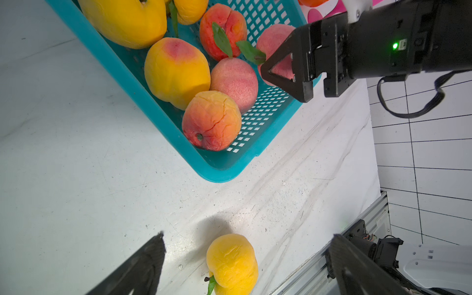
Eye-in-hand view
**Question:** Would moving the gripper ahead by 30 cm leave its fingertips short of the round yellow toy peach at <176, 64>?
**Answer:** no

**Question:** To land on the teal perforated plastic basket at <218, 166>, should the round yellow toy peach at <176, 64> move up or down on screen?
**Answer:** down

**Question:** Will moving the gripper forward by 20 cm undershoot the teal perforated plastic basket at <218, 166> at the fingertips?
**Answer:** no

